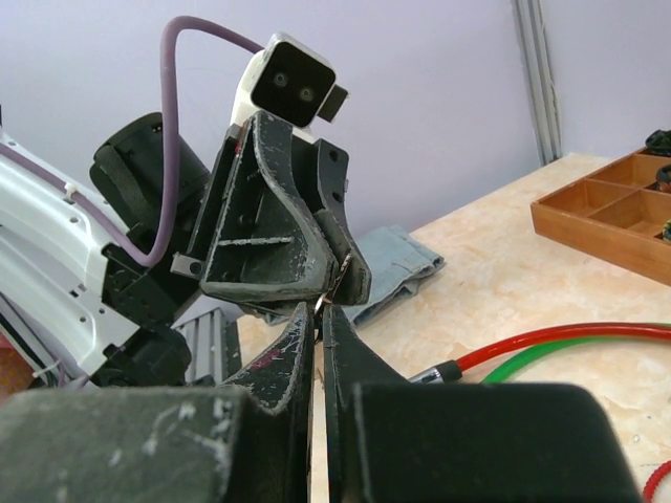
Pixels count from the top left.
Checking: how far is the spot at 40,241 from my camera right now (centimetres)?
Approx. 35.3 cm
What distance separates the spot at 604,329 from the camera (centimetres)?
Approx. 37.2 cm
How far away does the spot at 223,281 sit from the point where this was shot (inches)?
Approx. 7.8 in
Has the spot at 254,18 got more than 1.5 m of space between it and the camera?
No
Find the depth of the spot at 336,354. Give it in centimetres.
Approx. 9.4 cm
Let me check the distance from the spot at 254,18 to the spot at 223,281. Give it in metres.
Approx. 0.579 m
